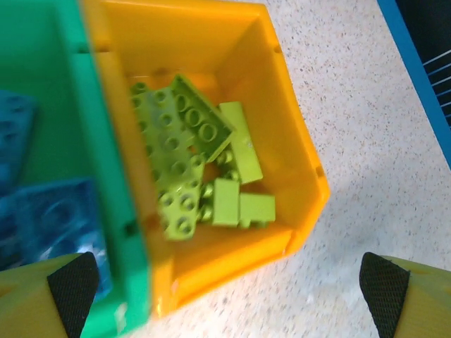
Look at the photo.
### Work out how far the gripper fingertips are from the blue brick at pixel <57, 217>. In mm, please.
Around 89 mm to the blue brick at pixel <57, 217>.

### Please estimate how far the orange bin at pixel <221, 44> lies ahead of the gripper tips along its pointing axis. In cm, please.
Approximately 16.3 cm.

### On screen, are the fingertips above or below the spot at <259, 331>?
In the image, the fingertips are above the spot at <259, 331>.

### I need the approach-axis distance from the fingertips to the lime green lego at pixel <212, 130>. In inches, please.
4.7 in along the approach axis.

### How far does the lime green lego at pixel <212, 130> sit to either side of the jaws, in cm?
That's 1.3 cm left.

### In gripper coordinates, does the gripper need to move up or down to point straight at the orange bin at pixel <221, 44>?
For pointing at the orange bin at pixel <221, 44>, the required vertical shift in the gripper's own frame is up.

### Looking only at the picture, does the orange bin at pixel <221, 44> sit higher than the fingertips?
Yes.

